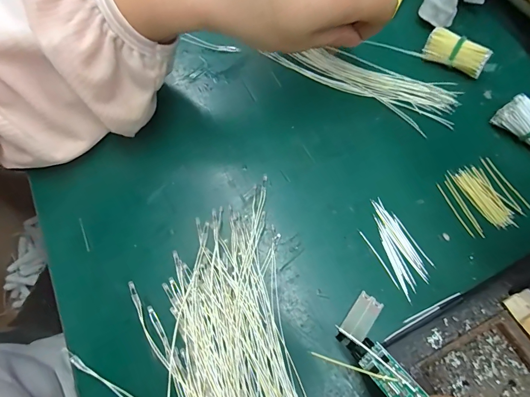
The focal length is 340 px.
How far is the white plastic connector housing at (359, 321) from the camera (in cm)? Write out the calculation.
Opposite edges: (374, 297), (344, 344)
True span ≈ 3.7 cm
Span in the image = √((374 - 344)² + (344 - 297)²) = 56 px
Distance from the camera = focal length · true span / span in the image = 340 · 3.7 / 56 = 22.5 cm
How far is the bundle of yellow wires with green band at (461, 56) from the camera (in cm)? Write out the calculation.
Opposite edges: (426, 39), (484, 66)
True span ≈ 5.4 cm
Span in the image = √((484 - 426)² + (66 - 39)²) = 64 px
Distance from the camera = focal length · true span / span in the image = 340 · 5.4 / 64 = 28.7 cm
